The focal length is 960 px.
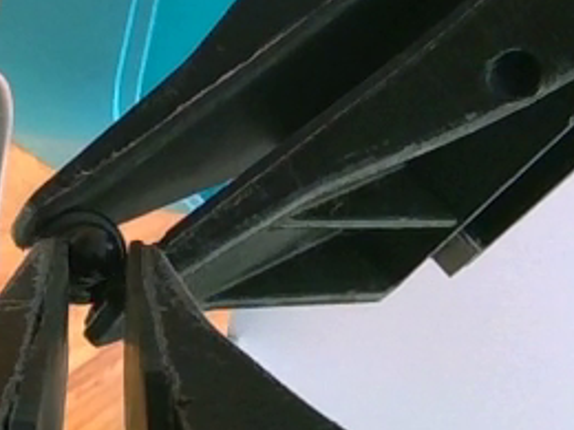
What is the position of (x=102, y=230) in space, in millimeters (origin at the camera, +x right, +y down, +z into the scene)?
(-30, 3, 154)

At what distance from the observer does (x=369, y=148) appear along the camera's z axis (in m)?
0.163

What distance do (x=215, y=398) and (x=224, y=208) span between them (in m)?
0.073

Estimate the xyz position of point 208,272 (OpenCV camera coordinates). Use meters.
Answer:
(-0.014, 0.010, 0.166)

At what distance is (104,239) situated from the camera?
6.02 inches

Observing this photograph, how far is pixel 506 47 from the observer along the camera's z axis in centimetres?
16.5

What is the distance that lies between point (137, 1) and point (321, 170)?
0.186 metres

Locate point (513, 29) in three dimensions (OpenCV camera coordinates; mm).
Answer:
(36, -31, 165)

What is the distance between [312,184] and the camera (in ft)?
0.531

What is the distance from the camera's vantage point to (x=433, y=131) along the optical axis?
16.5 cm

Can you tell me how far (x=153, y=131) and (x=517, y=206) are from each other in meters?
0.089

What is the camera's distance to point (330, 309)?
0.920 metres

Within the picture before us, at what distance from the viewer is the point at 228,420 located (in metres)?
0.082

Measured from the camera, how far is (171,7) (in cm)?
52.0

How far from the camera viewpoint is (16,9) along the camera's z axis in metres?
0.329
